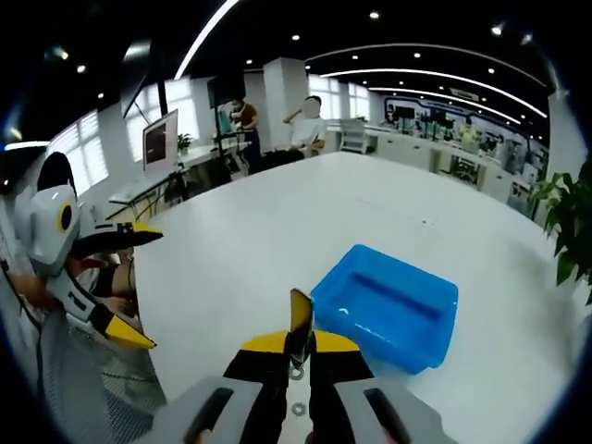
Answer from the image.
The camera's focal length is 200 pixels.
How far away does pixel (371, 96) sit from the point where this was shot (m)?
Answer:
4.679
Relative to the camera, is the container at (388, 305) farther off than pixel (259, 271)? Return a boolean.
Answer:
false
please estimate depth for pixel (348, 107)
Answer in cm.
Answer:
485.2
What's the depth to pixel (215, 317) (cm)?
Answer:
24.4
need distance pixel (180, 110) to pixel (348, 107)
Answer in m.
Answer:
4.581
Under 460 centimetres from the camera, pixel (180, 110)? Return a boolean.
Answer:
true
